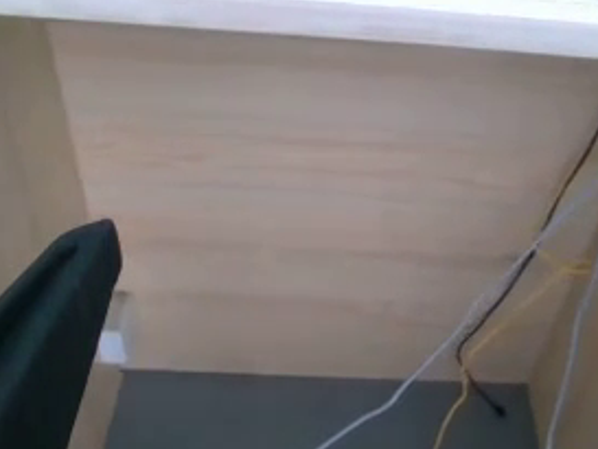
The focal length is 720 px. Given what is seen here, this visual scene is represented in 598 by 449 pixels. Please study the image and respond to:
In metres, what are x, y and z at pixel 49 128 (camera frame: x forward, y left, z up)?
(0.889, 0.290, 0.111)

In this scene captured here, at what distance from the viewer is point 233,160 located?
0.98 m

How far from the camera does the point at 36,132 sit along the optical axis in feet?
2.79

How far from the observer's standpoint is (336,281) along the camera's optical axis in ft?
3.69

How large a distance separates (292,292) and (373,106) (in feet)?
1.16

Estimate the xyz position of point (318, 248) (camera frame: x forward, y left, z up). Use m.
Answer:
(1.079, -0.031, -0.037)

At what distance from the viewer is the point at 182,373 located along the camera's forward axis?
1.28 meters

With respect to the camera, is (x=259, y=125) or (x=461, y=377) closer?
(x=259, y=125)

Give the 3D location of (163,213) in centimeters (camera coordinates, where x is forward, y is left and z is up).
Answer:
(104.9, 18.8, 1.4)

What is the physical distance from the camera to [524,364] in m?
1.23

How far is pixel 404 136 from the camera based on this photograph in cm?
94.5

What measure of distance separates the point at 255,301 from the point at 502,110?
484 mm

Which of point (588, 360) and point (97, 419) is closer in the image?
point (588, 360)

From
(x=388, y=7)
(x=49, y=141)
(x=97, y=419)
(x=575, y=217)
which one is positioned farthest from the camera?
(x=97, y=419)

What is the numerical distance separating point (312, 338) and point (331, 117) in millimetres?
432

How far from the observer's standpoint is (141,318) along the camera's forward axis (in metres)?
1.20

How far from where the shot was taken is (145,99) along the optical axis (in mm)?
927

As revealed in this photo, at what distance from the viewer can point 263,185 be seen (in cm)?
100.8

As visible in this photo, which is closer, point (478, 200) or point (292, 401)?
point (478, 200)

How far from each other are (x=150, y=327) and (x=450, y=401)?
523mm

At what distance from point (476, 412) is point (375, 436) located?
0.18m

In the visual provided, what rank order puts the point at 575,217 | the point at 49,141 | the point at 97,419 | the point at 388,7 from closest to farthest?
the point at 388,7, the point at 49,141, the point at 575,217, the point at 97,419

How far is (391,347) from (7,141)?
698 mm
